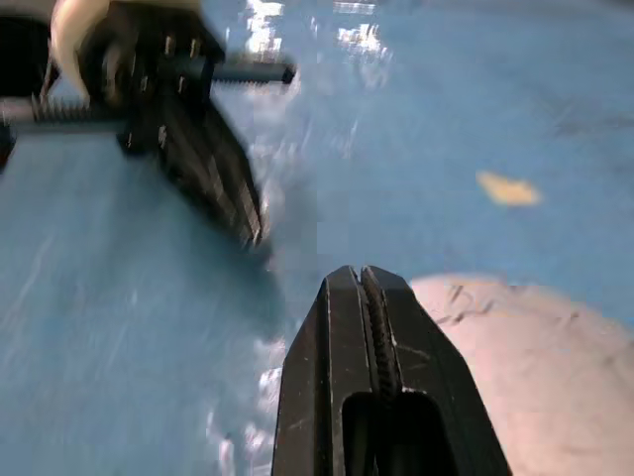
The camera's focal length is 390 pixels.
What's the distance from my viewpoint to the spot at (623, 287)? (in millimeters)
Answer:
around 190 millimeters
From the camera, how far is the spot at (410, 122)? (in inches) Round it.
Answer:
around 12 inches
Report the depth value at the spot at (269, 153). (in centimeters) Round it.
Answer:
around 26 centimeters
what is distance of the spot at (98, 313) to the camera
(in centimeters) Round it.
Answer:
around 18 centimeters
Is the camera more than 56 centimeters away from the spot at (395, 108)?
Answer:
no
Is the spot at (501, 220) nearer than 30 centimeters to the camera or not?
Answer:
yes
